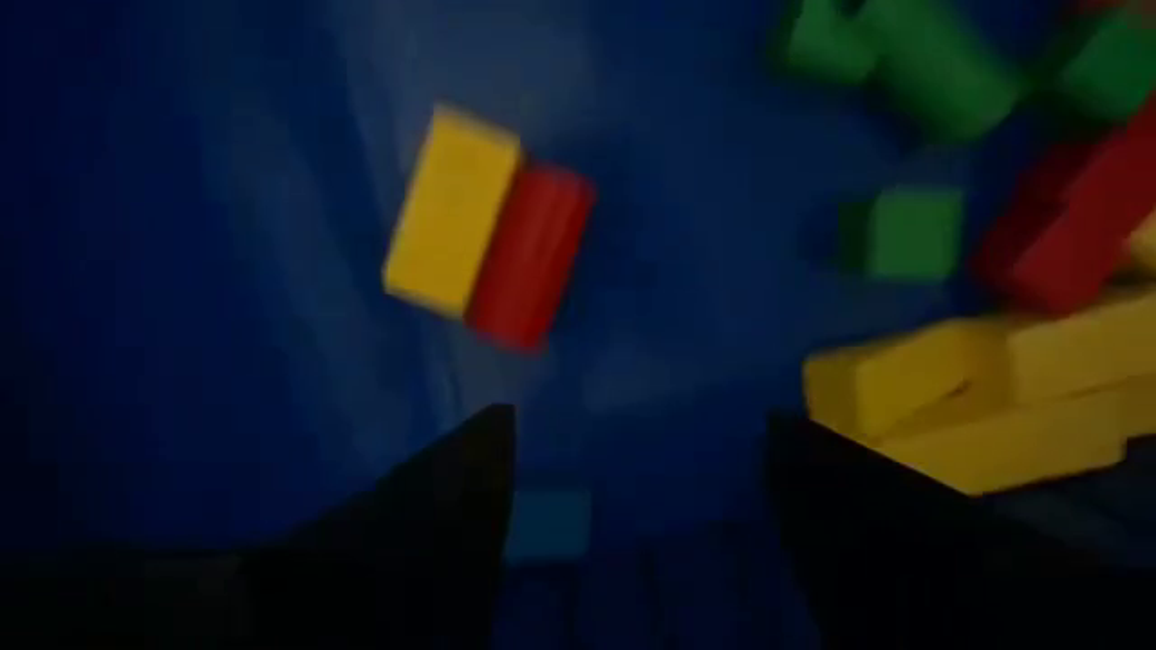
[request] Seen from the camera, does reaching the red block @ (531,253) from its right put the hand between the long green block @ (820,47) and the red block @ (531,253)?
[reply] yes
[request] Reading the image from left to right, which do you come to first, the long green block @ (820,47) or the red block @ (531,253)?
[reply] the red block
